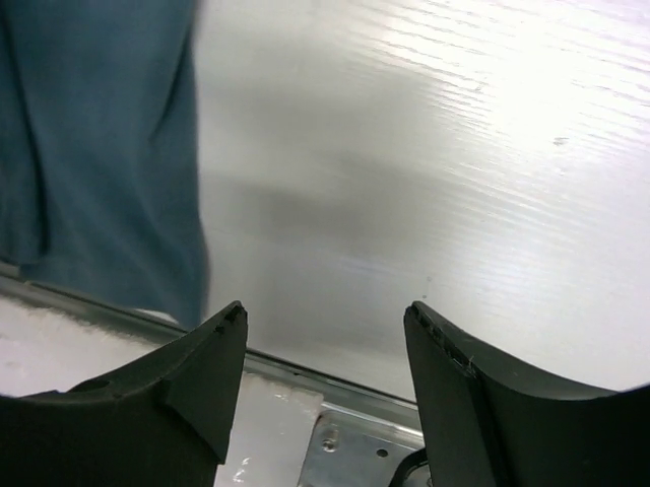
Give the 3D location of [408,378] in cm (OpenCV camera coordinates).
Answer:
(4.5, 6.9, 21.1)

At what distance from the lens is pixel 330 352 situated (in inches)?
8.45

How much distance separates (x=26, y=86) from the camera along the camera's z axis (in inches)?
7.24

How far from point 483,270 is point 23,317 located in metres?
0.263

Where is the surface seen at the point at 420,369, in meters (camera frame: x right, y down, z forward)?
(0.030, 0.037, 0.123)

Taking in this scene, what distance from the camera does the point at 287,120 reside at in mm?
174

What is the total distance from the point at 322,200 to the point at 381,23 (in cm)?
7.6

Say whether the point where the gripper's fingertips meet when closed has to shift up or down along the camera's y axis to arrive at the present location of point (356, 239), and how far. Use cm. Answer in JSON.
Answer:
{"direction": "up", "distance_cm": 2.8}

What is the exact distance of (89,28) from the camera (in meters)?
0.172

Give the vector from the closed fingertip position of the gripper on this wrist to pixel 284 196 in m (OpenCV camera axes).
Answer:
(-0.017, -0.048, 0.039)

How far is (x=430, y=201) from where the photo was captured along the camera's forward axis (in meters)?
0.176

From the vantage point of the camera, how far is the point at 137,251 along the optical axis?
0.202 m

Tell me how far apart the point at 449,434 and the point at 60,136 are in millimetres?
208

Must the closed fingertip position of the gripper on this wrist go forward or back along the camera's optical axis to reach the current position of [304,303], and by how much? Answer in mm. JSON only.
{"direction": "forward", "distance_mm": 58}

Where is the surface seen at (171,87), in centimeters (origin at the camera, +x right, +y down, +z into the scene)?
(-6.8, -7.1, 17.4)

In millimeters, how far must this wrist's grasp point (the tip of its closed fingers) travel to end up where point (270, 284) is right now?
64

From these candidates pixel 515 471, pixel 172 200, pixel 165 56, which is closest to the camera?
pixel 515 471

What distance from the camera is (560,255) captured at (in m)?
0.173

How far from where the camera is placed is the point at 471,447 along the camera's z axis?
0.263ft

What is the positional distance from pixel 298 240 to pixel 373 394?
0.315 feet

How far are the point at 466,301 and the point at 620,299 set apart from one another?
66 millimetres

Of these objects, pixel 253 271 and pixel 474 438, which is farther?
pixel 253 271

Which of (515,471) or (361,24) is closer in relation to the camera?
(515,471)

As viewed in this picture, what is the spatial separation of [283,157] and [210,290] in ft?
0.276

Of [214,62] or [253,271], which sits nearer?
[214,62]

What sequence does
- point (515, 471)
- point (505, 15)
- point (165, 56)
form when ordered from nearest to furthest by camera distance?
point (515, 471) < point (505, 15) < point (165, 56)

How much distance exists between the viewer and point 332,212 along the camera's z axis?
0.610 feet
